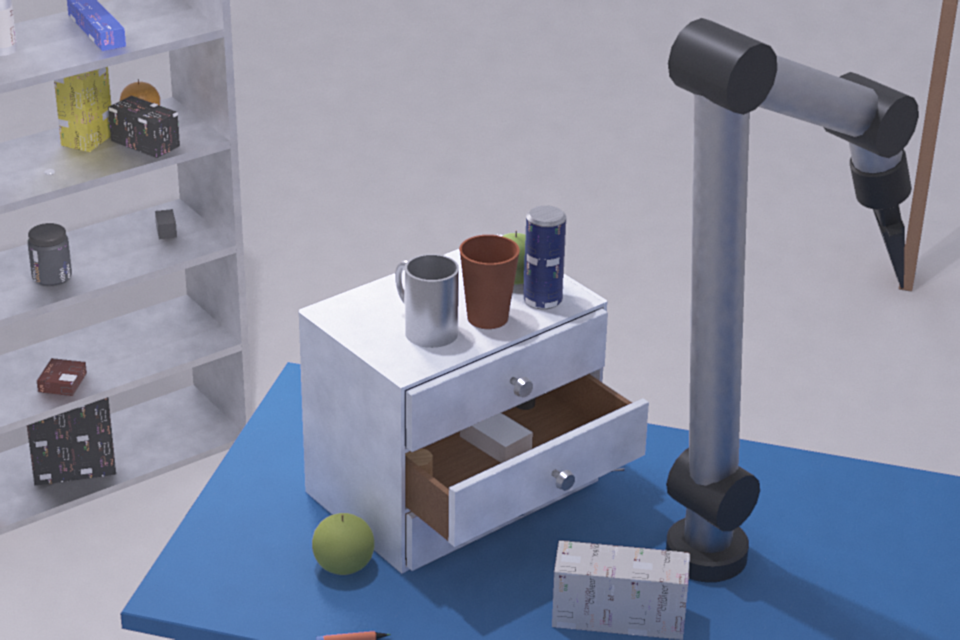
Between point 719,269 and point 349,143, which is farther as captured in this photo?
point 349,143

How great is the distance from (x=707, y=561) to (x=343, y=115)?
10.454 feet

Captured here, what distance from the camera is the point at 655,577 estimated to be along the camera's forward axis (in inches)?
96.20

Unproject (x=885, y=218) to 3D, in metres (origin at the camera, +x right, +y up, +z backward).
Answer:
(0.535, 0.134, -2.555)

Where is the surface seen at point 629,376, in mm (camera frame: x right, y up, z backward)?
(341, -129, -4417)

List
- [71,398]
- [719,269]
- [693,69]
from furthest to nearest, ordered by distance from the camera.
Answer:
[71,398]
[719,269]
[693,69]

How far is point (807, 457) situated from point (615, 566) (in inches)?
19.25

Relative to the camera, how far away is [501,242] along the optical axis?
8.357ft

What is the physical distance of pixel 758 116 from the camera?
558.0 centimetres

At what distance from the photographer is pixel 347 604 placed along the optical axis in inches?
99.61

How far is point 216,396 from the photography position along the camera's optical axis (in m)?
4.239

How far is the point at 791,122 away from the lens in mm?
5550

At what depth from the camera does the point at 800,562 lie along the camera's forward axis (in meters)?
2.620

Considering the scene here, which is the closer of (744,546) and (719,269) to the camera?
(719,269)

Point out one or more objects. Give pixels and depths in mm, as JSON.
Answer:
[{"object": "block", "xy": [499, 437], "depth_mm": 2620}, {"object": "mug", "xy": [430, 299], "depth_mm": 2470}]

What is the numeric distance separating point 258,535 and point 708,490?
619mm

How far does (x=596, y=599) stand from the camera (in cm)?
246.5

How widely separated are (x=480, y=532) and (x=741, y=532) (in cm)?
37.5
